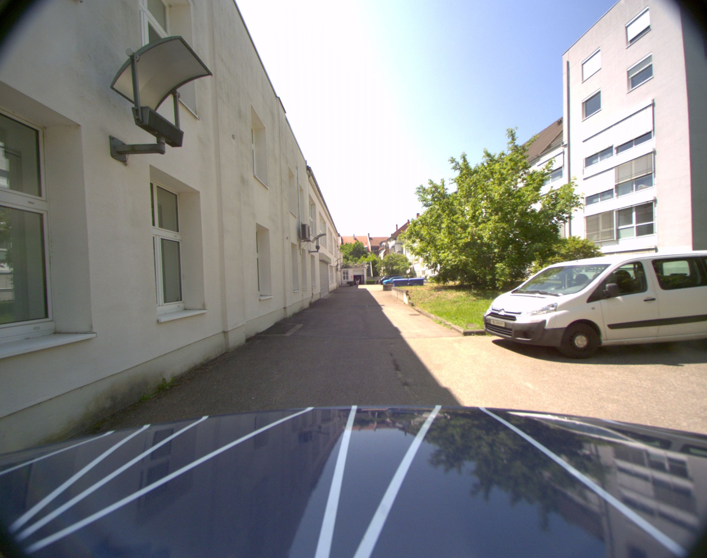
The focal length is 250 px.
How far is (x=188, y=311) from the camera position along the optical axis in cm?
466

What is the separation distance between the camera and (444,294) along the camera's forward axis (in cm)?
1247

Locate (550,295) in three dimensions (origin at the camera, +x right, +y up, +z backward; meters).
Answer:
(3.70, -0.26, -4.70)

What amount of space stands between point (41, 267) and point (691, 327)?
9.66 metres

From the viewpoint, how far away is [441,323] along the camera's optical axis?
790 cm

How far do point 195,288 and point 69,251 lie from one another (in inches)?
81.8

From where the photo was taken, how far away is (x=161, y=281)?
4.46 m

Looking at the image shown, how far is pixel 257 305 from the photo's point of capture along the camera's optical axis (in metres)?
7.26

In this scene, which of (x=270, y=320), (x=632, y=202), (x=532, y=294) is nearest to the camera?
(x=532, y=294)

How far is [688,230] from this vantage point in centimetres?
1443

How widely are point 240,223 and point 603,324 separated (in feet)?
25.9

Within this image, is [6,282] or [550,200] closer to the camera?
[6,282]

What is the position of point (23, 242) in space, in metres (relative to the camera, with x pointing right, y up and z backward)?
(-3.62, 0.43, -2.71)

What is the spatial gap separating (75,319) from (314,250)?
15.8 metres

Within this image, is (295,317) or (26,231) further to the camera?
(295,317)

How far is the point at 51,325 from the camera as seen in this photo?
265cm

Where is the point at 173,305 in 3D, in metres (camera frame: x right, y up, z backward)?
(-3.39, -0.43, -4.64)

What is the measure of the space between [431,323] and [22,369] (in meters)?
7.83

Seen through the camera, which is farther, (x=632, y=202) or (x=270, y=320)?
(x=632, y=202)

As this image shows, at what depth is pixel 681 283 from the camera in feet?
15.2

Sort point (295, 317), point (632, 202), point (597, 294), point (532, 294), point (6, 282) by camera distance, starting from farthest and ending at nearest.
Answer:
1. point (632, 202)
2. point (295, 317)
3. point (532, 294)
4. point (597, 294)
5. point (6, 282)

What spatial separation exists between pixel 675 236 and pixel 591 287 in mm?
18658

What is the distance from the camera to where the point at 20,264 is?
8.89ft
